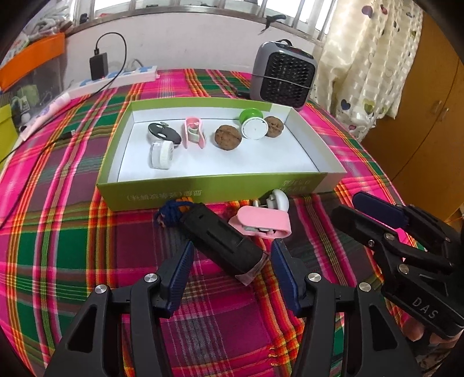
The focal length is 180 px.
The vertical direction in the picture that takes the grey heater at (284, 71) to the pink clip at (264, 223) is down.
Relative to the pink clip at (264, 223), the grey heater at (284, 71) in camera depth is farther.
